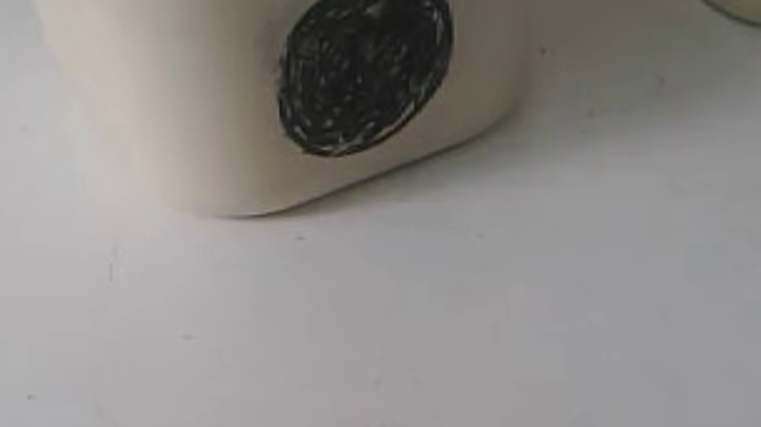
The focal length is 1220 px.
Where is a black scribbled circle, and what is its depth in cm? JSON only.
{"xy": [365, 63], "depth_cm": 43.2}
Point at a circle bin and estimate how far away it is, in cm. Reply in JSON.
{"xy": [273, 63], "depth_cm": 41.7}
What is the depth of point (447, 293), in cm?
41.5
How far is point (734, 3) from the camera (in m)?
0.511
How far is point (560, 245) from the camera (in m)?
0.425
